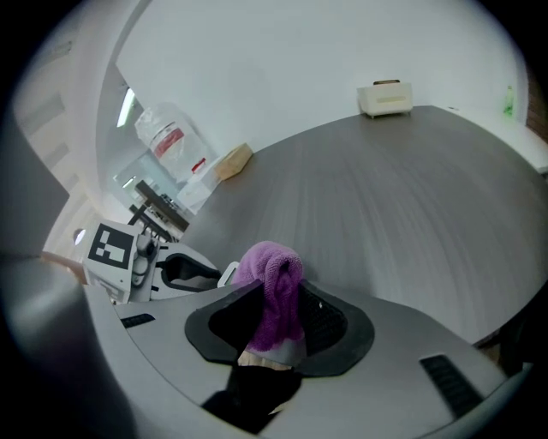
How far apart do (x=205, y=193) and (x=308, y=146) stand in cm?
55.6

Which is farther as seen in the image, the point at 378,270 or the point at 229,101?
the point at 229,101

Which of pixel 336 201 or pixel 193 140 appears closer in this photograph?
pixel 336 201

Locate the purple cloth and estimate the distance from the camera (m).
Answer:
(271, 266), 0.103 m

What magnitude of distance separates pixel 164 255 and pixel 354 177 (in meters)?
0.36

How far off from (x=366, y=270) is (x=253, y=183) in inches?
14.87

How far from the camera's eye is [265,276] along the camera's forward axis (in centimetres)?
10.3

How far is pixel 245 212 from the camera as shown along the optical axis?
31.5 centimetres

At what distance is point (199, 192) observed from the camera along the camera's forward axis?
631 millimetres

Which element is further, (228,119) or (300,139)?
(228,119)

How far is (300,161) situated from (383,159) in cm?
22.1

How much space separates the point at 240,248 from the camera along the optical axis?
0.24 meters

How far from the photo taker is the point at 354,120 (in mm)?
425

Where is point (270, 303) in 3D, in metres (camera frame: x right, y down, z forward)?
(-0.008, 0.074, 0.097)

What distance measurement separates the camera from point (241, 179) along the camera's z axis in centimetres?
49.7

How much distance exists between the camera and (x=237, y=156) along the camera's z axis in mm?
588

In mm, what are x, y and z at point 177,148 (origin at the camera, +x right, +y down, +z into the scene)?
(-521, -349, 514)

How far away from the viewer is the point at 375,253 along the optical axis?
0.13m
